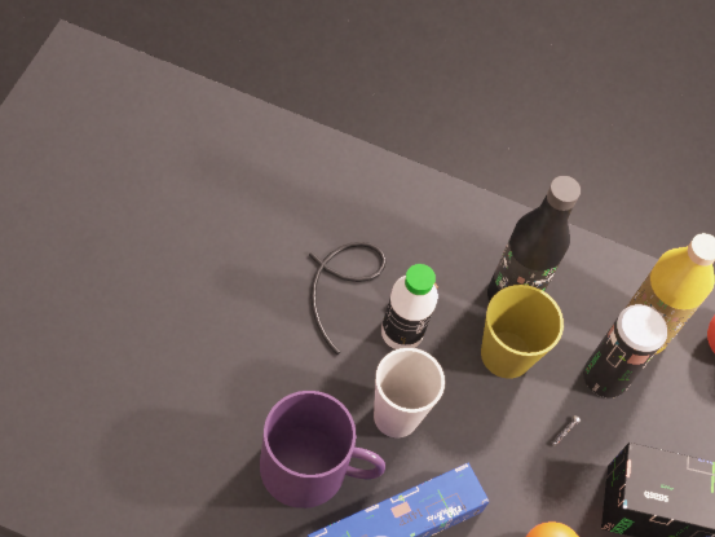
* **range the cup at pixel column 520, row 330 to the can at pixel column 625, row 351:** 0.15m
* **range the bottle at pixel column 410, row 308 to the mug at pixel column 310, row 448:** 0.18m
* **spatial distance the surface at column 312, row 396 to the surface at column 448, row 214:** 0.33m
* **the can at pixel column 625, row 351 depth estimate:** 1.24m
* **the surface at column 627, row 234 distance from the surface at column 223, row 110:** 1.27m
* **the surface at column 448, row 214 depth:** 1.43m
* **the cup at pixel column 520, row 330 depth estimate:** 1.35m
